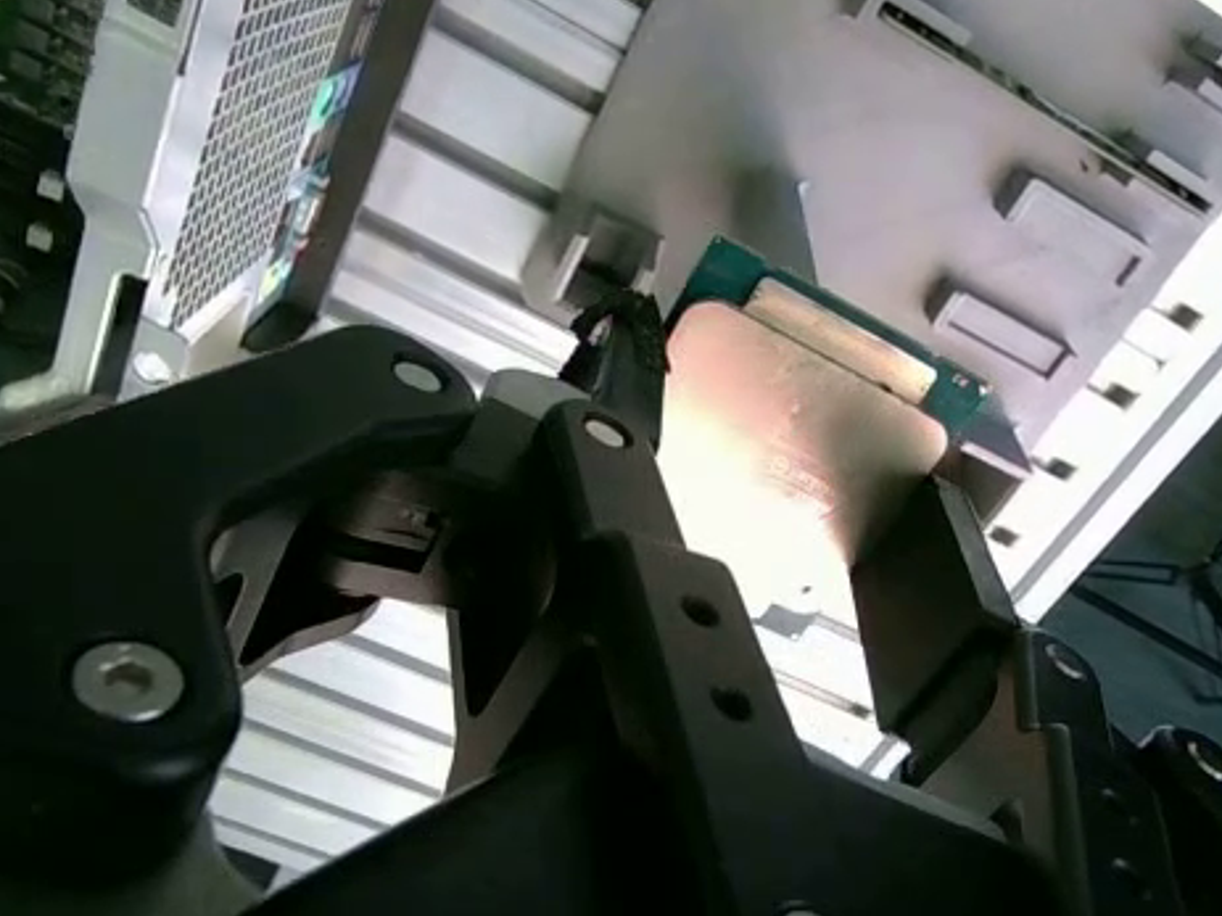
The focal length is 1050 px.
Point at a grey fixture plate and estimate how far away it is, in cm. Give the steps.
Position in the image: (764, 91)
Endpoints: (640, 32), (1163, 277)
Size in the image = √((1163 - 640)² + (277 - 32)²) = 578 px
Physical size ≈ 21.4 cm
Depth = focal length · physical size / size in the image = 1050 · 21.4 / 578 = 38.9 cm
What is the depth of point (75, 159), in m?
0.22
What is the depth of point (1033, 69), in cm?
35.9
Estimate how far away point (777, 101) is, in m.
0.37
